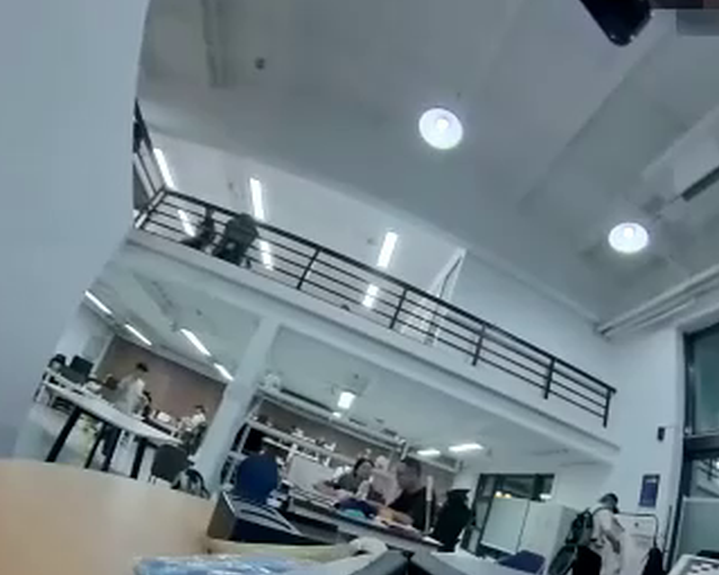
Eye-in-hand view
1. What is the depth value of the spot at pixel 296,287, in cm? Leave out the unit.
434.4
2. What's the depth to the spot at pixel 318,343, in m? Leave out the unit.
4.037
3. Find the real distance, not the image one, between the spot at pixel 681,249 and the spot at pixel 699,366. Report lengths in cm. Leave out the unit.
173.4
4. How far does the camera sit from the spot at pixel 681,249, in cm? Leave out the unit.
373.6
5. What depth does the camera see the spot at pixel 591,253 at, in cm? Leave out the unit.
451.6
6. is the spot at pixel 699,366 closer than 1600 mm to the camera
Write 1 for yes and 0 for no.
0
